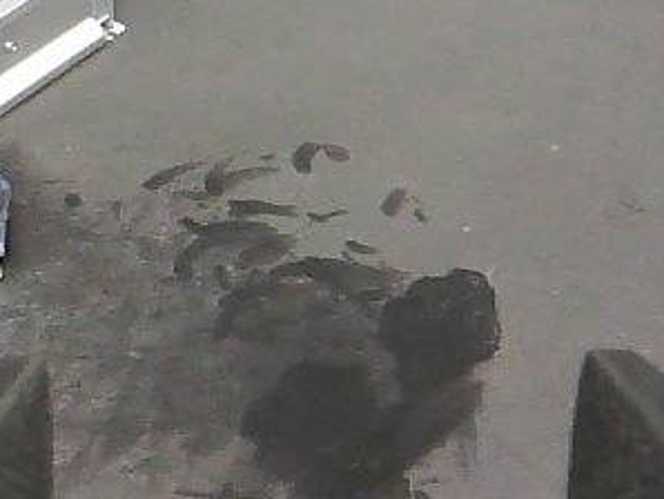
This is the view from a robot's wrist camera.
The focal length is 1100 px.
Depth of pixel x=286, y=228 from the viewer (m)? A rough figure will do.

Approx. 0.39 meters.

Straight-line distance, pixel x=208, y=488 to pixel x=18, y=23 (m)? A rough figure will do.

Approx. 0.20 meters.

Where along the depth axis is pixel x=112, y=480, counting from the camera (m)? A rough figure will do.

Approx. 0.32 meters.

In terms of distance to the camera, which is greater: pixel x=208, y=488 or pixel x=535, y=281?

Pixel x=535, y=281.

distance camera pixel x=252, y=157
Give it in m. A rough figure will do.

Approx. 0.42 meters.

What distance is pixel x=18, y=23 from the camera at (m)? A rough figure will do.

Approx. 0.41 meters.

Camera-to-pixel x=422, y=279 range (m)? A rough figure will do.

Approx. 0.38 meters.

